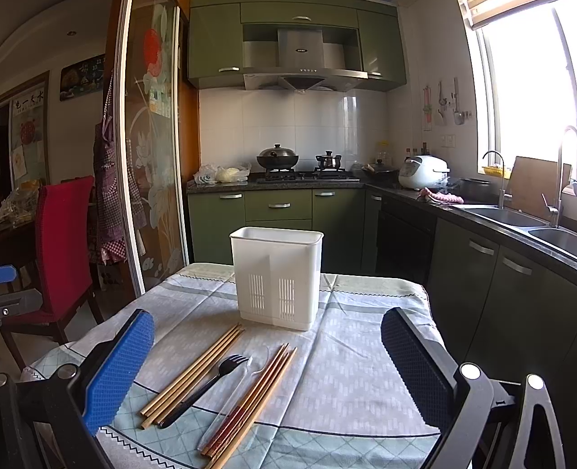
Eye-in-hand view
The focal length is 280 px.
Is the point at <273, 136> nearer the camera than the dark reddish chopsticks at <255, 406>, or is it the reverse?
dark reddish chopsticks at <255, 406>
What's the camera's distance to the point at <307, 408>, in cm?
29
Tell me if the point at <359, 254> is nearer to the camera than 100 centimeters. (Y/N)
N
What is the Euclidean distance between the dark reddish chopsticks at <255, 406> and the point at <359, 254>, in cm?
190
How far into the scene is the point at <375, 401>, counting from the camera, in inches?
11
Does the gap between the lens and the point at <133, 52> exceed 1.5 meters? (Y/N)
N
